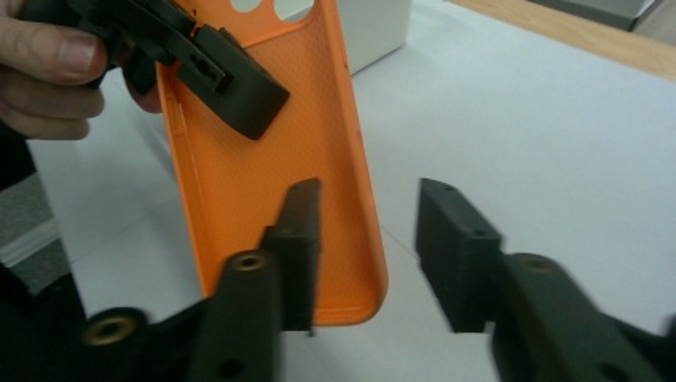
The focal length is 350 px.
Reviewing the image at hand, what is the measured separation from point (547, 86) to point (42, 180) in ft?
1.616

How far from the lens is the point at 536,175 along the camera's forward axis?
0.897ft

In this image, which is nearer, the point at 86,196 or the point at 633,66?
the point at 86,196

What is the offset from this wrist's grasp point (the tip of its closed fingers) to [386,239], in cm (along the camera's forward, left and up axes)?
(14.1, -2.7, -2.9)

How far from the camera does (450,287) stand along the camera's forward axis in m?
0.080

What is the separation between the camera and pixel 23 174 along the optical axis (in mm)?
1039

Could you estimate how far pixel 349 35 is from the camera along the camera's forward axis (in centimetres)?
32.8

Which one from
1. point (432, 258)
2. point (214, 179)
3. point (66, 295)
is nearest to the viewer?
point (432, 258)

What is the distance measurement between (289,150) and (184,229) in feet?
0.610

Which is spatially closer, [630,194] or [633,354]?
[633,354]

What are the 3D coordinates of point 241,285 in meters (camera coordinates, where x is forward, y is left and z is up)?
(0.064, 0.018, -0.018)

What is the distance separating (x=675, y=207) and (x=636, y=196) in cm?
2.2

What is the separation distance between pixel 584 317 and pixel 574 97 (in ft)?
1.111

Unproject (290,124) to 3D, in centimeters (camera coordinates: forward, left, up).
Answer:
(13.0, 1.7, 2.5)

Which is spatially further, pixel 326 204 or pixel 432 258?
pixel 326 204

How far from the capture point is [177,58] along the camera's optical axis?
123 mm

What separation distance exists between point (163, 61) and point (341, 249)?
96mm

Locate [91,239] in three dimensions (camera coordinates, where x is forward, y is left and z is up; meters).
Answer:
(0.282, 0.201, -0.040)

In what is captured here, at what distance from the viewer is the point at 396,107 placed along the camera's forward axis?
337mm

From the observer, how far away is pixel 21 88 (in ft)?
0.500

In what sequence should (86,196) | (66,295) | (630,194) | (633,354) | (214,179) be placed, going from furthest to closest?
(66,295), (86,196), (630,194), (214,179), (633,354)

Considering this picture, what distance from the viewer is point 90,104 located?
173mm

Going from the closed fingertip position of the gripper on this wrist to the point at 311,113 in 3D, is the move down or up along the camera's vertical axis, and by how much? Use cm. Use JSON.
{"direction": "up", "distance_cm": 3.5}

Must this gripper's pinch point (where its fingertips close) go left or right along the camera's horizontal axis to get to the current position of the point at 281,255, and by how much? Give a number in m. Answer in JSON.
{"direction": "left", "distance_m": 0.021}

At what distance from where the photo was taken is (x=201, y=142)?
0.469ft

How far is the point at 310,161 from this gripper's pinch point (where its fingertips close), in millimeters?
32

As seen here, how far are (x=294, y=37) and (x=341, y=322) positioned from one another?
0.105 metres
